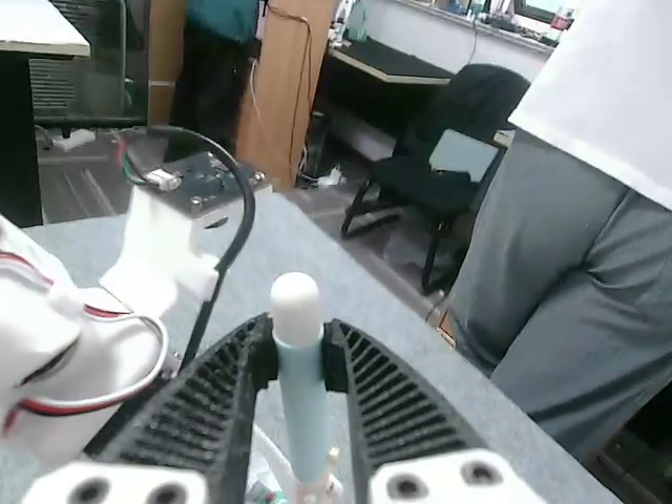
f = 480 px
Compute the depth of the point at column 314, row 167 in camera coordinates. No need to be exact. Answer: approx. 238 cm
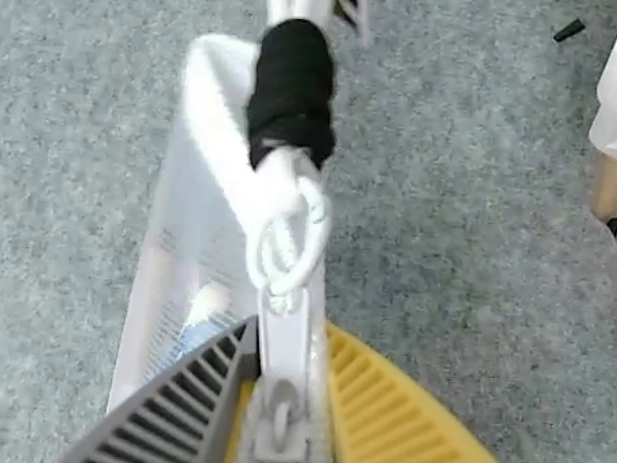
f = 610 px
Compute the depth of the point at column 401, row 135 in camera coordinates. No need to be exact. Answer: approx. 31 cm
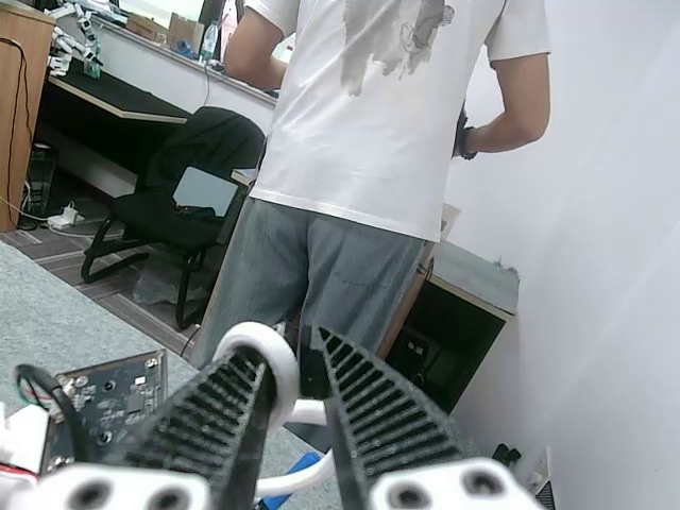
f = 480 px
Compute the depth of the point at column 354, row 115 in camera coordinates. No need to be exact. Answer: approx. 79 cm
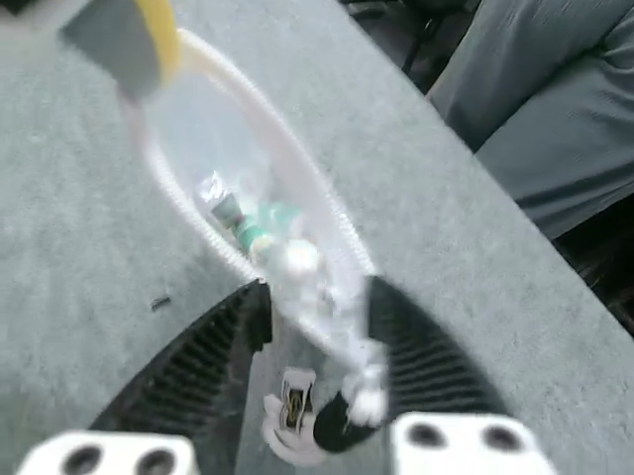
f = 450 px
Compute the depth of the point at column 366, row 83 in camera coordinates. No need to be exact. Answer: approx. 51 cm
